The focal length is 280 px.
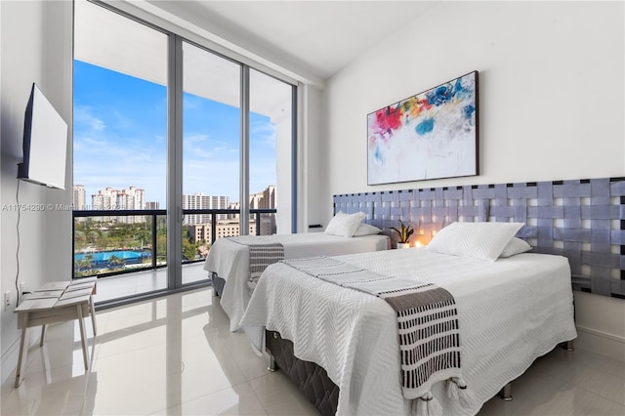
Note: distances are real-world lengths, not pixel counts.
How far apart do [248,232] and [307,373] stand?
9.28 feet

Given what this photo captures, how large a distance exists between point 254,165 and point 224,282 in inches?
75.4

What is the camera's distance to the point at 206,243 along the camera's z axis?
3.95 m

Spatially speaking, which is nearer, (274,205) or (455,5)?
(455,5)

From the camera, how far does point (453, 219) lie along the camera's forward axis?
2781mm

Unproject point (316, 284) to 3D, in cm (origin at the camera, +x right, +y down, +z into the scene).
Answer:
(2, 37, 137)

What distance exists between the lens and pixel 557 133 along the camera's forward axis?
213 centimetres

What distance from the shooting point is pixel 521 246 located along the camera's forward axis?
2092 millimetres

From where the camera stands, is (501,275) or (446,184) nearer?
(501,275)

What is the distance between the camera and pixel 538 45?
2.22m

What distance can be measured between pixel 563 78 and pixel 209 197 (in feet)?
12.3

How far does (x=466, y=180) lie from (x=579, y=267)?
42.5 inches

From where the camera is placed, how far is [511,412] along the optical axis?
1376mm

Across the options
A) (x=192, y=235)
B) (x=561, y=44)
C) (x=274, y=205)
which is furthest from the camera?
(x=274, y=205)

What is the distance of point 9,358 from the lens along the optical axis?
1718 mm

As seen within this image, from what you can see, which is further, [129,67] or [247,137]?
[247,137]

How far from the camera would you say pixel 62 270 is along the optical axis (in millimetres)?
2639

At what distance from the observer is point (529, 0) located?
226 cm

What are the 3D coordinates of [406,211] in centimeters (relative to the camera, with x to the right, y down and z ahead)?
(110, 4, 329)

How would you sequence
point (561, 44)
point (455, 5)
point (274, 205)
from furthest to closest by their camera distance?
point (274, 205), point (455, 5), point (561, 44)

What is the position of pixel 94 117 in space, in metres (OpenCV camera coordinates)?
(-2.29, -0.95, 2.97)

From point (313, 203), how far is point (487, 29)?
3070 millimetres

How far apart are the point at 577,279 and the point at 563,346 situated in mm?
480
